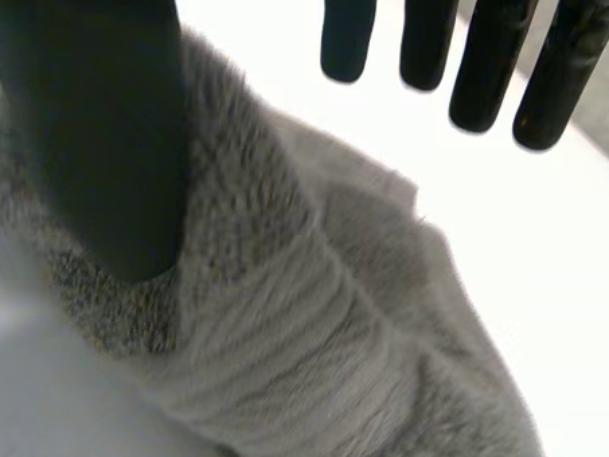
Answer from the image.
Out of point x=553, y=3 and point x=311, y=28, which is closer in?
point x=311, y=28
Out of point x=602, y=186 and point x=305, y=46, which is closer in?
point x=305, y=46
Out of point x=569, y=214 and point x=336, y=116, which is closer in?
point x=336, y=116
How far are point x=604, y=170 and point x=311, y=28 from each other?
approximately 35.3 cm
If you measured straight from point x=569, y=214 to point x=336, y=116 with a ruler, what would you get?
approximately 23.0 cm
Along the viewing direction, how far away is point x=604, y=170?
approximately 54.4 cm
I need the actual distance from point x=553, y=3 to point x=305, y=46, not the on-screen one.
approximately 32.4 cm
